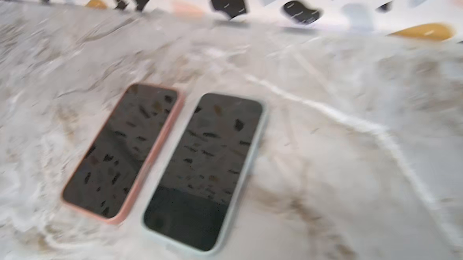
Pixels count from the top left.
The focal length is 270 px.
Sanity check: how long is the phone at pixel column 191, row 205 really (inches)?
I'd guess 5.7 in.
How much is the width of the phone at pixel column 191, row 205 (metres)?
The phone at pixel column 191, row 205: about 0.072 m.
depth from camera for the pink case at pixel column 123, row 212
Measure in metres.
I'd say 0.234 m.
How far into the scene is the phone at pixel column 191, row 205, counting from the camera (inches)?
The camera is 8.7 in from the phone at pixel column 191, row 205.
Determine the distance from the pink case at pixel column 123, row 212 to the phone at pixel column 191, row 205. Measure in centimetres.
Roughly 6.3 cm in a straight line.
